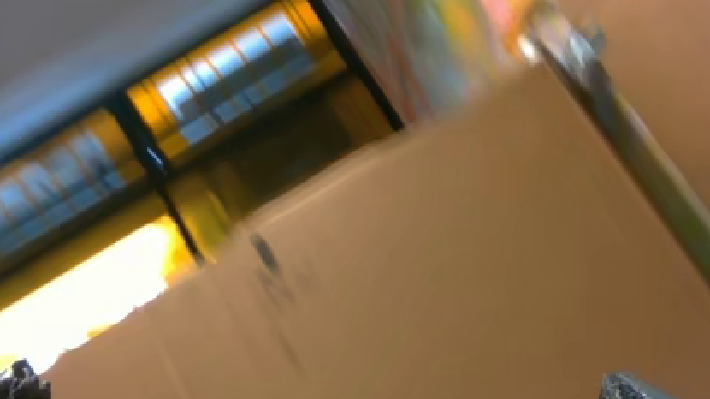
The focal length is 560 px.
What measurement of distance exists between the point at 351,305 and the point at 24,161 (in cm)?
315.9

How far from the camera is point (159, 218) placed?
3.278 metres

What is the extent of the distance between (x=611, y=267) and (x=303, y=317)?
1.654ft

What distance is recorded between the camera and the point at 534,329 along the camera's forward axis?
0.895m

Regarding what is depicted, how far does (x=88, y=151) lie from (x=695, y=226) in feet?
10.720

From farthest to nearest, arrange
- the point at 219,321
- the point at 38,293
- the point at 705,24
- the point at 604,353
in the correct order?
the point at 38,293 > the point at 219,321 > the point at 604,353 > the point at 705,24

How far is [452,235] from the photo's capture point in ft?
3.079

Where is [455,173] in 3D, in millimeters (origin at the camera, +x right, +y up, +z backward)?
(172, 44, -962)

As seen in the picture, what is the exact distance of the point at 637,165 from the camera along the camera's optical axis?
3.076 ft

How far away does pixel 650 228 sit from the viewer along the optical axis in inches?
36.02

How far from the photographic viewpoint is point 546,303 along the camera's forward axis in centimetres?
90.1

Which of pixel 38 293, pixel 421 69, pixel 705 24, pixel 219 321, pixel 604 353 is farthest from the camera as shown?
pixel 38 293

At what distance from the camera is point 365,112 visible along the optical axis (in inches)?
130.54

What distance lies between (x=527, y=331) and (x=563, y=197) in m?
0.227

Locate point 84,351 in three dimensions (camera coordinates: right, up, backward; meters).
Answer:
(-0.472, -0.266, -0.945)

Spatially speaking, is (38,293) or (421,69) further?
(38,293)

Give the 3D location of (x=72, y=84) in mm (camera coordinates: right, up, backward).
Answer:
(-1624, 659, -3098)

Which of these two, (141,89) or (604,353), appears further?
(141,89)

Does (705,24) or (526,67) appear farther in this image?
(526,67)

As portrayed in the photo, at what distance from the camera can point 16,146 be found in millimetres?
3235

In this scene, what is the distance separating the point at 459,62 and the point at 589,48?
0.735m

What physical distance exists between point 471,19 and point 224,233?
2262mm

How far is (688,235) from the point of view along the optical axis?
0.908 metres
